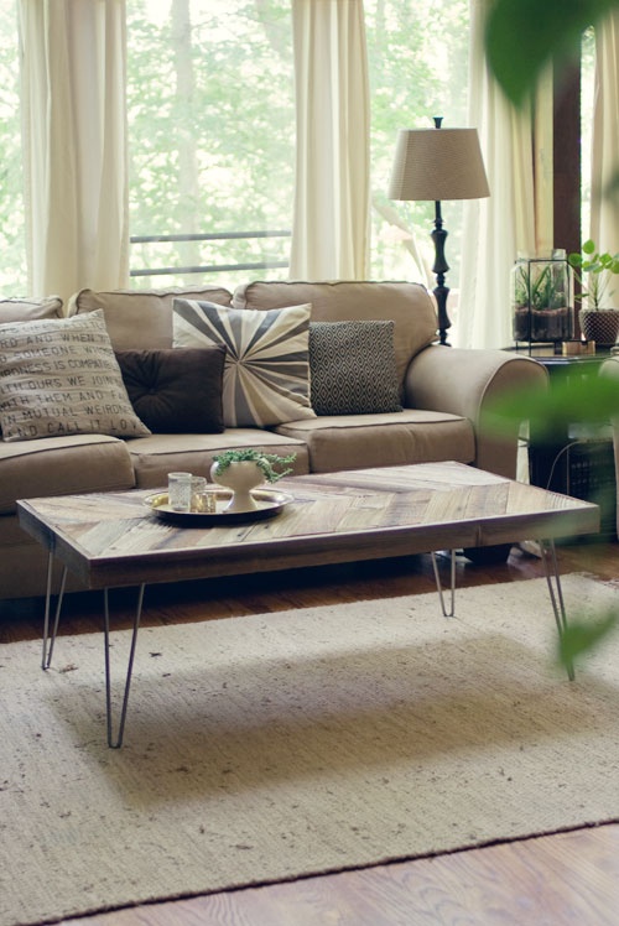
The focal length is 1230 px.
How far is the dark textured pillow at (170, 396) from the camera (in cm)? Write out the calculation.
Edges: (116, 358), (225, 358)
Actual size ≈ 34.7 cm
Size in the image = 225 - 116 = 109 px
Depth = focal length * actual size / size in the image = 1230 * 34.7 / 109 = 391.6 cm
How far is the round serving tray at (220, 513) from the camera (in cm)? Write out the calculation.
Edges: (147, 504), (291, 497)
Actual size ≈ 32.3 cm
Size in the image = sqrt((291 - 147)^2 + (504 - 497)^2) = 144 px
Depth = focal length * actual size / size in the image = 1230 * 32.3 / 144 = 275.9 cm
